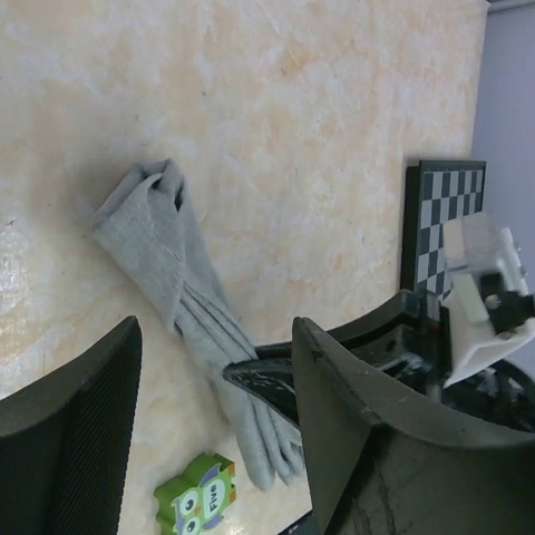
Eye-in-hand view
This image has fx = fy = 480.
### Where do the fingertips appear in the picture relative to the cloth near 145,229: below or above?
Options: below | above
below

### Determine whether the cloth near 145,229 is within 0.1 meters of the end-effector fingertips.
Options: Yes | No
No

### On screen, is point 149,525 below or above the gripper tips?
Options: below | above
below

